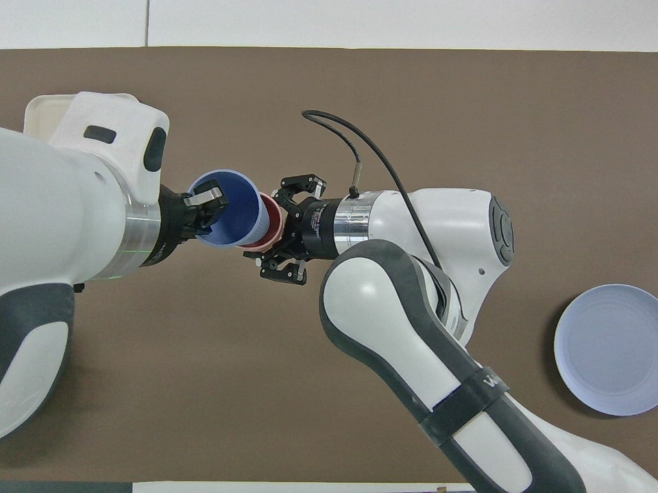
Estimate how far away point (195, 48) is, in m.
0.898
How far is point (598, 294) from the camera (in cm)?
83.5
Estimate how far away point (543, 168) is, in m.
0.878
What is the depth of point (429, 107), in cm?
88.6
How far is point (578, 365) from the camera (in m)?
0.829
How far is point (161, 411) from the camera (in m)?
0.821
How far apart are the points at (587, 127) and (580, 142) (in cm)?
3.1
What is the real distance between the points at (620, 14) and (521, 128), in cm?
30.9
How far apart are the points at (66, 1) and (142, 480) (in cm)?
91.2
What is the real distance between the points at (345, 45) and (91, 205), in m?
0.751
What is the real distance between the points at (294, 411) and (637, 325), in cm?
62.9
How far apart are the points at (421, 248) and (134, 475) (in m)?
0.684
